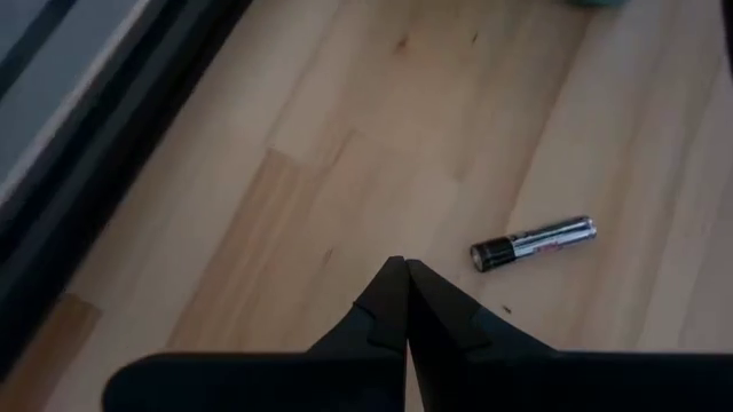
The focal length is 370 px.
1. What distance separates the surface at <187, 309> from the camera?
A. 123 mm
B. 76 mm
A
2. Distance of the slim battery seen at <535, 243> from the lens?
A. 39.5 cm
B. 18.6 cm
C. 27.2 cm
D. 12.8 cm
D
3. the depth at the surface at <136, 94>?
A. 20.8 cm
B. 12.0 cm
B
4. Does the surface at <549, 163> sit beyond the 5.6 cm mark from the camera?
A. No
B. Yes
B
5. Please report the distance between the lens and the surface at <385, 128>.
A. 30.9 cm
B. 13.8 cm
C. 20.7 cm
B
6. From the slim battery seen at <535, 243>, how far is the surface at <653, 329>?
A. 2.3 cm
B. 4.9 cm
B
